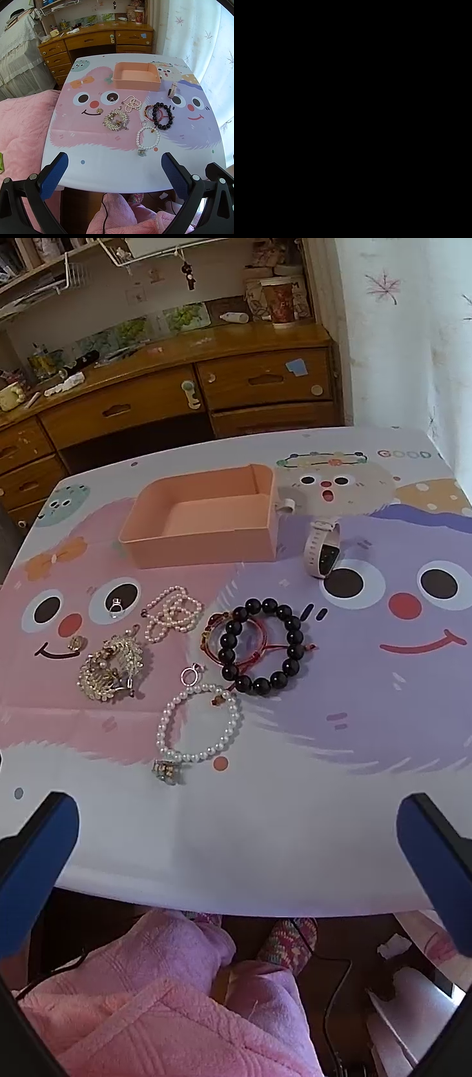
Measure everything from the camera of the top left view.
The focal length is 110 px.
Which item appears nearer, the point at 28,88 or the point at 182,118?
the point at 182,118

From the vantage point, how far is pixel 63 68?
1.102m

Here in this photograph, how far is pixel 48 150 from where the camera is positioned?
0.310 meters

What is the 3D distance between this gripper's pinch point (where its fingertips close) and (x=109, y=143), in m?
0.190

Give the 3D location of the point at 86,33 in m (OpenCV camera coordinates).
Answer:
(-0.262, -0.763, 0.767)

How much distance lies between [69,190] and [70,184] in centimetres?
77.0

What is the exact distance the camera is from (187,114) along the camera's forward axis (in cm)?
34.6

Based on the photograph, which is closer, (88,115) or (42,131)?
(88,115)

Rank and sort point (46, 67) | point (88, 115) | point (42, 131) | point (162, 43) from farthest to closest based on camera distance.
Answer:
point (46, 67) > point (162, 43) > point (42, 131) > point (88, 115)

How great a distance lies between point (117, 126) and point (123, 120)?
31 millimetres

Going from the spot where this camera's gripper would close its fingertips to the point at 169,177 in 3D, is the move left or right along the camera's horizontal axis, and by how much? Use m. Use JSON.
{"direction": "right", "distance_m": 0.055}

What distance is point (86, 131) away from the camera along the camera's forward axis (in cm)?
33.8

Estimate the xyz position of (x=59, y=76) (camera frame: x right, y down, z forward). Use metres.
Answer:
(-0.710, -0.518, 1.199)

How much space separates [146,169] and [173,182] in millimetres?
213

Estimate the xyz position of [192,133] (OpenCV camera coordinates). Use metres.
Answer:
(0.256, 0.053, 0.309)

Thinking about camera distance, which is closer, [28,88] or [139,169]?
[139,169]

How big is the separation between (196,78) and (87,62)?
1.945ft

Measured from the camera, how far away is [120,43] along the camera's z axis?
873mm

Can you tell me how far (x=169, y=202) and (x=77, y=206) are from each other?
0.800 metres

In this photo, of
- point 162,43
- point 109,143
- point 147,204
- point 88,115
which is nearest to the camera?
point 109,143

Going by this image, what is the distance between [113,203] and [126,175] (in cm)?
16.7

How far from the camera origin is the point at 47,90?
25.74 inches

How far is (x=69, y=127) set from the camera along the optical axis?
34.9cm

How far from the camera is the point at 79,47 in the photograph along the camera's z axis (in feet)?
2.932

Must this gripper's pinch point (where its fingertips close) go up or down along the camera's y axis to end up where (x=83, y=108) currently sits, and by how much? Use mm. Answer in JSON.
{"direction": "up", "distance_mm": 71}

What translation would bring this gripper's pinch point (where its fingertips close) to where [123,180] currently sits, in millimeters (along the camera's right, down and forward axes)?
(23, 128, 130)

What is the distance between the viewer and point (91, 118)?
1.186 ft
